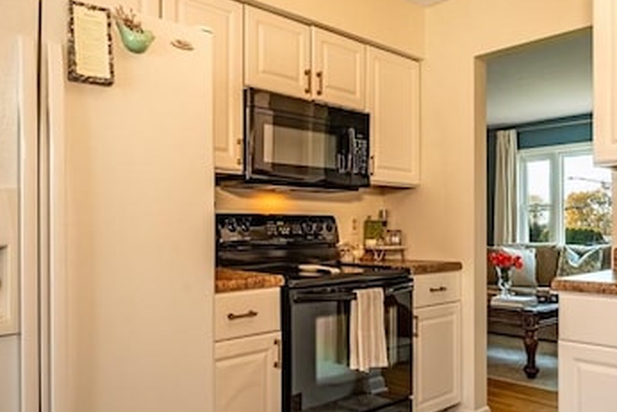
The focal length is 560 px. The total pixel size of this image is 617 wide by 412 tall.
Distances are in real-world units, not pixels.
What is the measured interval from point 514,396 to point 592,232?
10.9 feet

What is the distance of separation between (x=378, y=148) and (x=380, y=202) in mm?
463

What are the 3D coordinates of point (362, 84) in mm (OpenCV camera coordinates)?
(310, -649, 3104)

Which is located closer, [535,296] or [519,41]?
[519,41]

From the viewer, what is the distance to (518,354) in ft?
15.3

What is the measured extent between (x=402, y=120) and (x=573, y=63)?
1997mm

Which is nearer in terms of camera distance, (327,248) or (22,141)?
(22,141)

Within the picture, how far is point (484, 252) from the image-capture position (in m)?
3.06

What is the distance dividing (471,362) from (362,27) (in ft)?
6.32

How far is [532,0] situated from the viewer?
285 centimetres

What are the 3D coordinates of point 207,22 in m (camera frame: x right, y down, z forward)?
(-0.41, -0.77, 2.53)

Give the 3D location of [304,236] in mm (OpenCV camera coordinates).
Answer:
(-13, 166, 2938)

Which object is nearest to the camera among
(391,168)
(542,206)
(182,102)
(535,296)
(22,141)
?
(22,141)

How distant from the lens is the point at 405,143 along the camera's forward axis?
10.8 ft

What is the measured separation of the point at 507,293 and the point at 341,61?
270 cm

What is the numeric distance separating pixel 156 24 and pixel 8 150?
1.90 ft

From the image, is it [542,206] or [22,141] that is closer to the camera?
[22,141]

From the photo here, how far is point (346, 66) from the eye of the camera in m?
3.04

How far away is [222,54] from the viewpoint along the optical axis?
257 cm

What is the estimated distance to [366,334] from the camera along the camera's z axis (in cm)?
242

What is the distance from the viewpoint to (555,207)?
633 cm

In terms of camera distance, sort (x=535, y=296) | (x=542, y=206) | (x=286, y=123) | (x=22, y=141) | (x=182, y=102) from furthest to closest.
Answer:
(x=542, y=206) → (x=535, y=296) → (x=286, y=123) → (x=182, y=102) → (x=22, y=141)

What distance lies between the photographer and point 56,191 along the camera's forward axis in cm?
153
